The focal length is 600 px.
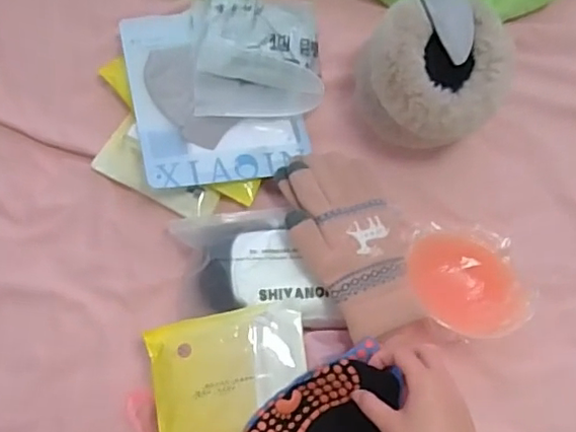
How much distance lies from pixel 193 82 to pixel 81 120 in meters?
0.134

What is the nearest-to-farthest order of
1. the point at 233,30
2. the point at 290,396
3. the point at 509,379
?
the point at 290,396 → the point at 509,379 → the point at 233,30

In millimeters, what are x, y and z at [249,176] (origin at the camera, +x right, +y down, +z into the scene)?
(-40, -39, 624)

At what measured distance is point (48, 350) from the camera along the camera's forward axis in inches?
23.34

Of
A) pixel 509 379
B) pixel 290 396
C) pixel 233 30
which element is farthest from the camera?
pixel 233 30

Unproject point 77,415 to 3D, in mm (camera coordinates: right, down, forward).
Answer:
(-210, 199, 577)

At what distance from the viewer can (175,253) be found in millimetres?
622

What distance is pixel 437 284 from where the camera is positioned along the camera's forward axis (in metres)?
0.611

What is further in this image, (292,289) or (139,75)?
(139,75)

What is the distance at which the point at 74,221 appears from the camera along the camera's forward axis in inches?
24.88

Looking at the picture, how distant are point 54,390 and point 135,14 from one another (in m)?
0.417

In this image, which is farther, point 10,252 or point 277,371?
point 10,252

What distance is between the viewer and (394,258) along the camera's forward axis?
0.585 meters

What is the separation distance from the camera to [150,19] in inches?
26.46

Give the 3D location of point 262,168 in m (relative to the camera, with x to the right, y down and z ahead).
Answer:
(-0.027, -0.048, 0.628)

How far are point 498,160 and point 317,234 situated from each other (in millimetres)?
241

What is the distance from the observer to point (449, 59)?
57.9 centimetres

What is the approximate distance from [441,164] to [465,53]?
122 mm

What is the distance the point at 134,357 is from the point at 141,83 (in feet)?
0.929

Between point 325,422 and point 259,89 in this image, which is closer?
point 325,422

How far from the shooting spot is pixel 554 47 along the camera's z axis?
2.310ft

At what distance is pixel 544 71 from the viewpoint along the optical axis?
70.1 centimetres

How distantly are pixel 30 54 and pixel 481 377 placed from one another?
0.593 metres
